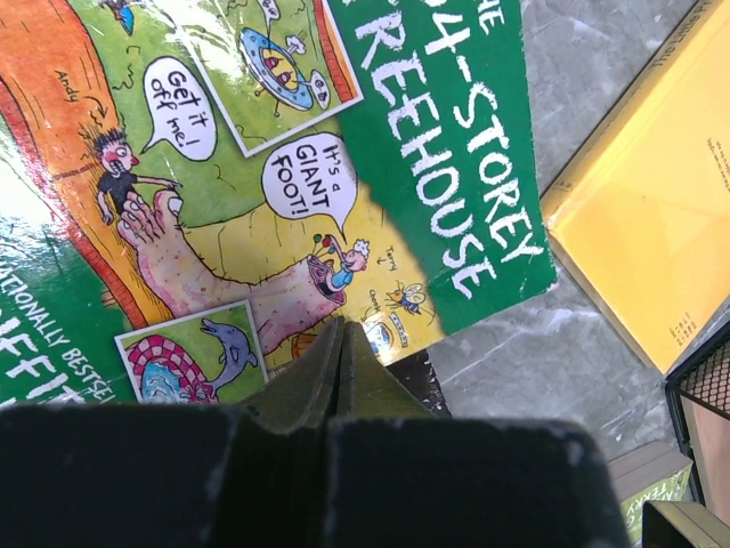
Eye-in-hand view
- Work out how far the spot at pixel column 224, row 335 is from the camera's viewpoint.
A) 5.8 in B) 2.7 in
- A
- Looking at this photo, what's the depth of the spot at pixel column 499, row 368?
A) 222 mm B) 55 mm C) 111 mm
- A
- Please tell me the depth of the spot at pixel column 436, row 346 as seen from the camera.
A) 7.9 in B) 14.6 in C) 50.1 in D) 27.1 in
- A
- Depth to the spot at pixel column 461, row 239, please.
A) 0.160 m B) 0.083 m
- A
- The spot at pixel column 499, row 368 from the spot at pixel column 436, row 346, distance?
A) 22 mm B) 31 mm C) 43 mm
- C
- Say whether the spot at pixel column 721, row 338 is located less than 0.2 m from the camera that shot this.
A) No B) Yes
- A
